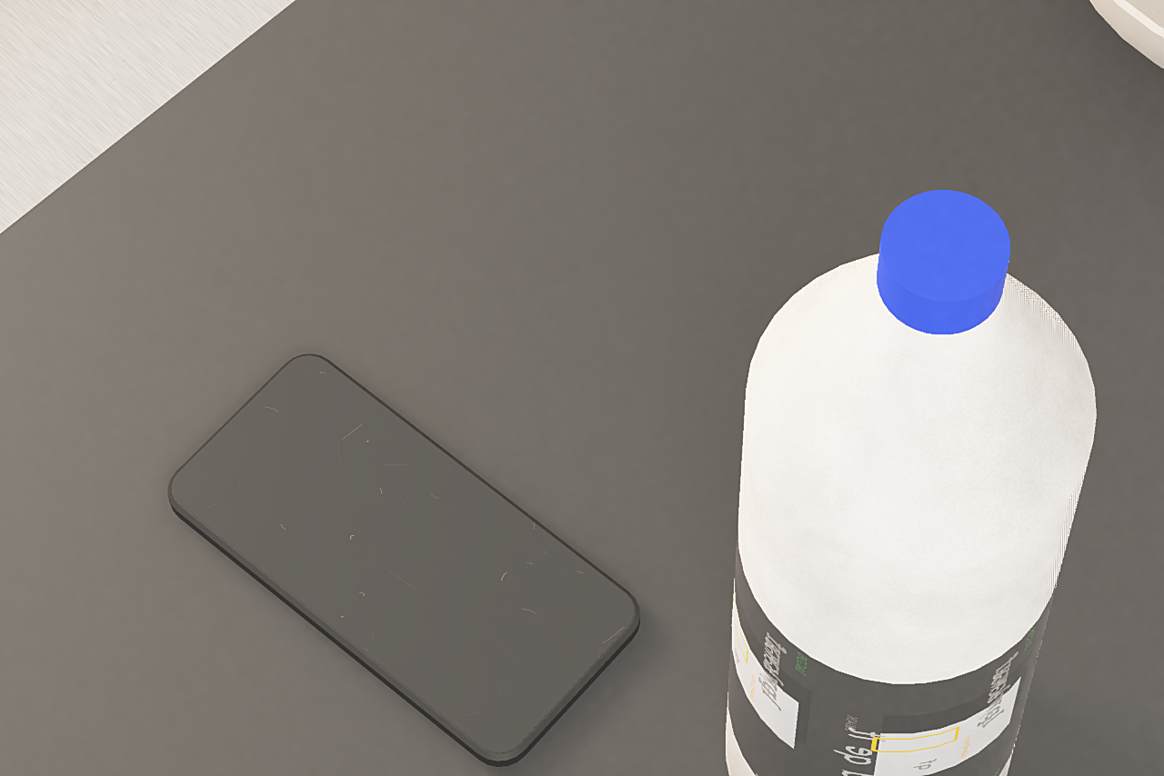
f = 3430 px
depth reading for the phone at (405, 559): 109 cm
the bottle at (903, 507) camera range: 83 cm
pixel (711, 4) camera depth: 120 cm
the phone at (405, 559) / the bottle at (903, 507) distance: 29 cm
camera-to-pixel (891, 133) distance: 117 cm
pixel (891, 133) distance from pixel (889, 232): 38 cm
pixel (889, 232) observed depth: 79 cm
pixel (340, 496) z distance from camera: 110 cm
